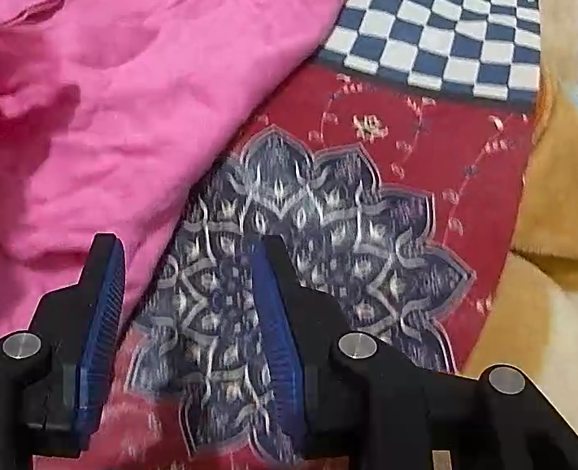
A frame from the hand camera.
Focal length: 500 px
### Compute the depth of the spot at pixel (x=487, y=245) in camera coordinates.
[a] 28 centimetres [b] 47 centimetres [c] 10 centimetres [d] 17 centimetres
d

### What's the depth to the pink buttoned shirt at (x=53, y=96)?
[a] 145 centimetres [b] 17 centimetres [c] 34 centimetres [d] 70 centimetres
b

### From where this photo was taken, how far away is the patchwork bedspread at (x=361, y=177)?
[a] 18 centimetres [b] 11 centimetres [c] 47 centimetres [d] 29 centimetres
a

